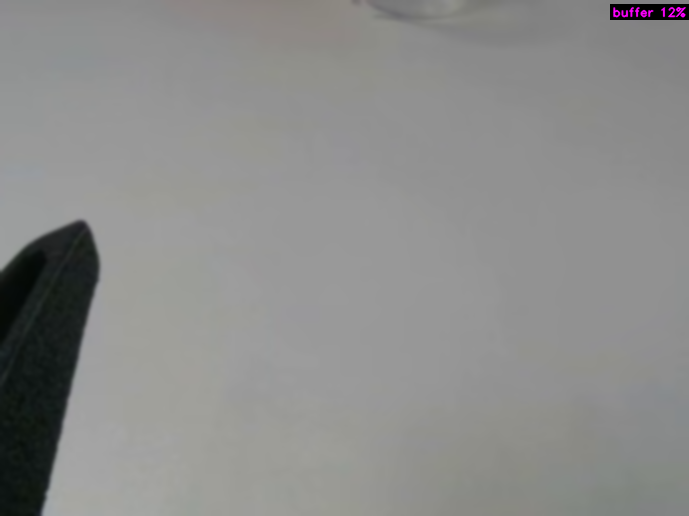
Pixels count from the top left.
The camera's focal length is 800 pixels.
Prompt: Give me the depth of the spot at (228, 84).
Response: I'd estimate 404 mm.

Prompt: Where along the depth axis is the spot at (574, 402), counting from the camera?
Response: Estimated at 270 mm.

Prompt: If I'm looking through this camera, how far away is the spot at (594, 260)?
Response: The camera is 321 mm from the spot at (594, 260).

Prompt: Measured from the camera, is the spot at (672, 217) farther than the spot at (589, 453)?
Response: yes

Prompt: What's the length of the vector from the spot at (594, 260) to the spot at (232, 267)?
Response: Estimated: 146 mm.

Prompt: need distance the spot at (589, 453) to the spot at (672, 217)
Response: Just about 135 mm.

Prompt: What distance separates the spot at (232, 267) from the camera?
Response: It's roughly 310 mm from the lens.

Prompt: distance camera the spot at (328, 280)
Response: Approximately 308 mm.

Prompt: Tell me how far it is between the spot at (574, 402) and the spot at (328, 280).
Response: Best guess: 101 mm.

